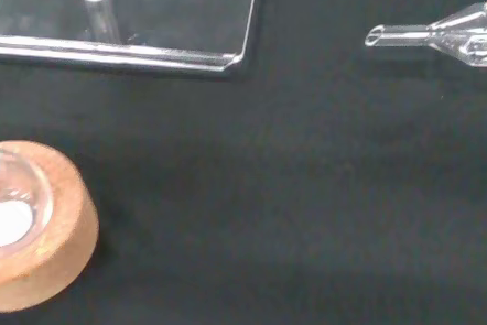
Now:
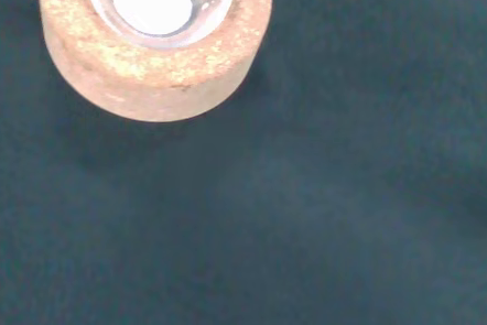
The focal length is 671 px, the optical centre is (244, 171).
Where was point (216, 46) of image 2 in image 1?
[43, 240]
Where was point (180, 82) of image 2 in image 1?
[17, 275]
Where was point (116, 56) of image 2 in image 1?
out of view
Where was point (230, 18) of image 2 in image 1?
[52, 216]
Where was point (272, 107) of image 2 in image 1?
[117, 269]
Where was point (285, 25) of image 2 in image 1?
[121, 204]
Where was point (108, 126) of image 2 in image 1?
out of view
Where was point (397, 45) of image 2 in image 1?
[213, 191]
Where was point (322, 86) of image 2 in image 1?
[156, 240]
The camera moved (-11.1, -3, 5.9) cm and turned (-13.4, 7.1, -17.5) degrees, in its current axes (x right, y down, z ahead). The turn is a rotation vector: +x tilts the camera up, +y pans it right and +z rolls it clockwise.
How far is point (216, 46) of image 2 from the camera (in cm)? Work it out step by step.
Match in image 1: (43, 240)
Lens distortion: small
Without the rotation = (43, 240) rotated by (13.4, -7.1, 17.5) degrees = (-42, 3)
Parallax in x = -42 − 216 = -258 px
Pixels from centre = -42 − 244 = -286 px
Depth = (focal length × move right − pixels from centre × move ahead) ÷ parallax = (671 × (-11.1) − (-286) × 5.9) ÷ (-258) = (-7448.1 − (-1687.4)) ÷ (-258) = -5760.7 ÷ (-258) = 22.3 cm
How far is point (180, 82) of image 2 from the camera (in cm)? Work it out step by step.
Match in image 1: (17, 275)
Lens distortion: small
Without the rotation = (17, 275) rotated by (13.4, -7.1, 17.5) degrees = (-78, 30)
Parallax in x = -78 − 180 = -258 px
Pixels from centre = -78 − 244 = -322 px
Depth = (focal length × move right − pixels from centre × move ahead) ÷ parallax = (671 × (-11.1) − (-322) × 5.9) ÷ (-258) = (-7448.1 − (-1899.8)) ÷ (-258) = -5548.3 ÷ (-258) = 21.5 cm
